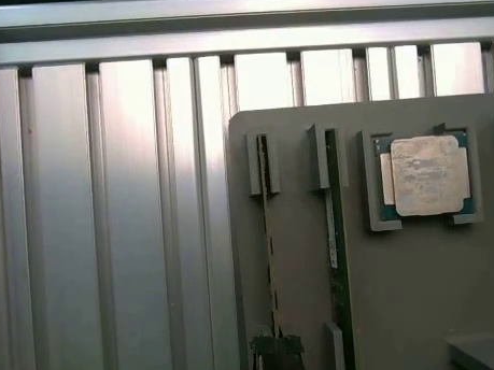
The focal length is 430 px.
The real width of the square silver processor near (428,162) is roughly 0.04 meters.
